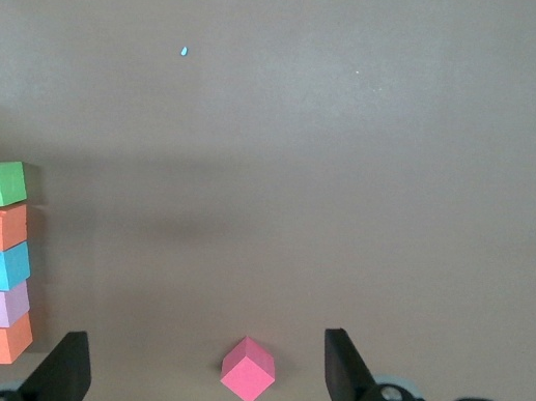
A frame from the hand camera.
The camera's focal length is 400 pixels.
**Question:** How much jaw opening does the pink cube @ (247, 373) require, in centimeters? A rough figure will do. Number only.
**Answer:** 8

**Question:** Checking: how far is the pink cube @ (247, 373) from my camera right now, in centimeters? A rough figure will do. Number only.
**Answer:** 60

